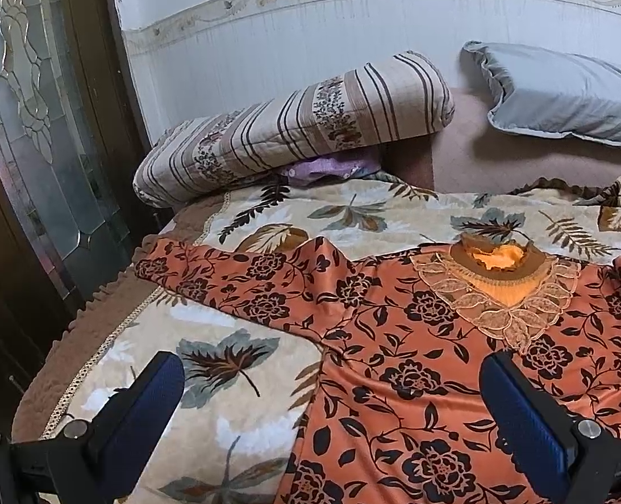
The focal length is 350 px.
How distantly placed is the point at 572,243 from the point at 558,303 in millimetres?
188

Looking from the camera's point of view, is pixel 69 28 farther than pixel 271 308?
Yes

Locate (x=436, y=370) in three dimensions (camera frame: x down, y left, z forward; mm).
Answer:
(139, -146, 374)

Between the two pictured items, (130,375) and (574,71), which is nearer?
(130,375)

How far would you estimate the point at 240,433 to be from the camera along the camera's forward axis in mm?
338

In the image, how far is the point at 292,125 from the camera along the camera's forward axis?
2.113 feet

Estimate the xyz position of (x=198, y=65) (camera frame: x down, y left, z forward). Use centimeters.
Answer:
(-63.5, 38.9, 103.1)

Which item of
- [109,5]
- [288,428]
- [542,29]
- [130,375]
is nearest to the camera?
[288,428]

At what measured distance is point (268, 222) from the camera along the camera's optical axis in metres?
0.716

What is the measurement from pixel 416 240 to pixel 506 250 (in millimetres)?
161

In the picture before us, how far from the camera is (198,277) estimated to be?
0.604m

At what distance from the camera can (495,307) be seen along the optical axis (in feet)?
1.428

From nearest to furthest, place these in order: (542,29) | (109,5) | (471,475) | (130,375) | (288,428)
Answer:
(471,475)
(288,428)
(130,375)
(542,29)
(109,5)

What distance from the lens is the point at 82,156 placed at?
885 mm

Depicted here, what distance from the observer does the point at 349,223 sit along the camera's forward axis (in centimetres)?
67.4

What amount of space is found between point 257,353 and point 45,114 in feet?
2.969

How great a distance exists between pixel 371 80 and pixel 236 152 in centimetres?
30.7

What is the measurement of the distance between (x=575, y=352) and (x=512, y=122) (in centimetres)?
47.3

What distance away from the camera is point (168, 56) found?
1.026 m

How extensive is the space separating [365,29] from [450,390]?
95.1 centimetres

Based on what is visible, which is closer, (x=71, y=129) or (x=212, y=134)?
(x=212, y=134)

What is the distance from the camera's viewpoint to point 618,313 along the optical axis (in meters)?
0.359

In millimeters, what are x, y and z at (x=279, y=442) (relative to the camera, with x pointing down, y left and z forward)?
(196, 34, 320)
